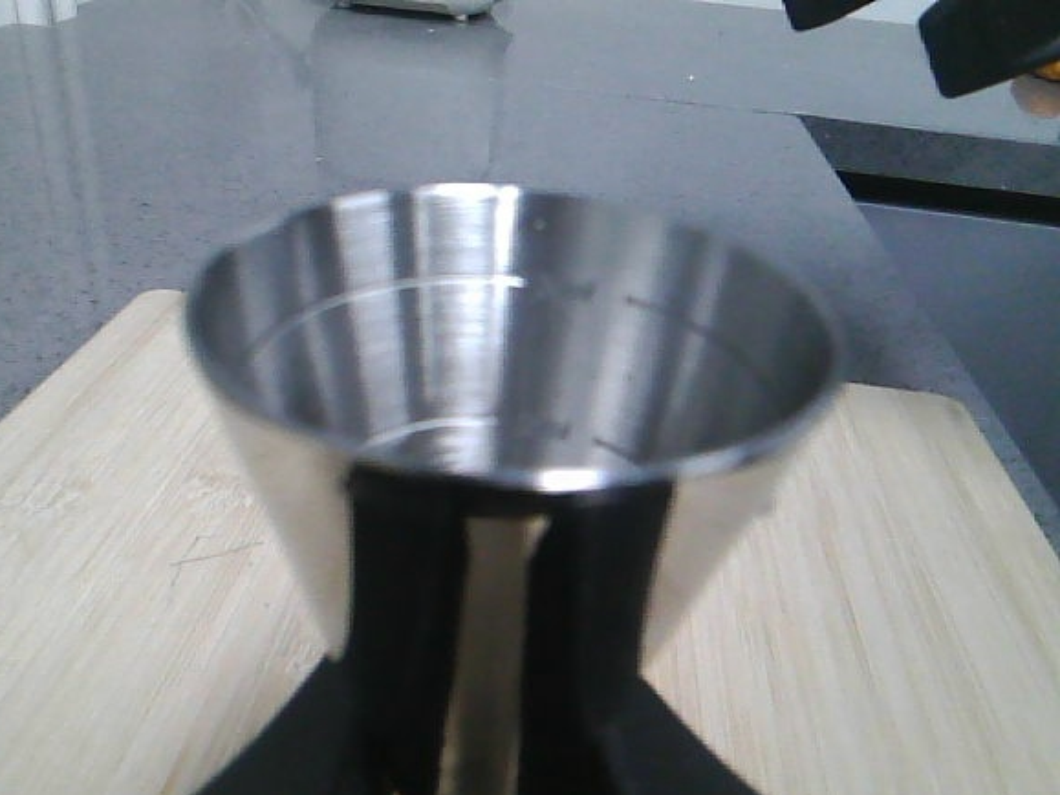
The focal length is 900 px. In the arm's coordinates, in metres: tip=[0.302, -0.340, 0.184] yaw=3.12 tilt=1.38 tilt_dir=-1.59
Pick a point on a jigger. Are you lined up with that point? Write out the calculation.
Jigger: at (513, 407)
Where the gripper would land if lowered straight down: (472, 659)
Error right in the image: about 0.002 m
Error up in the image: about -0.007 m, ignoring height (the point only appears above the landing spot because of the viewpoint)
Image right, in the arm's axes = (cos(yaw), sin(yaw)) = (cos(3.12), sin(3.12)) = (-1.000, 0.022)
Image up, in the arm's axes = (-sin(yaw), cos(yaw)) = (-0.022, -1.000)
Move = error right * image right + error up * image up = 0.002 * (-1.000, 0.022) + (-0.007) * (-0.022, -1.000) = (-0.002, 0.007) m
New position = tip + move = (0.302, -0.340) + (-0.002, 0.007) = (0.300, -0.333) m
Distance to move = sqrt((-0.002)^2 + 0.007^2) = 0.007 m
Lined up (within 0.02 m)? 0.007 < 0.02, so yes
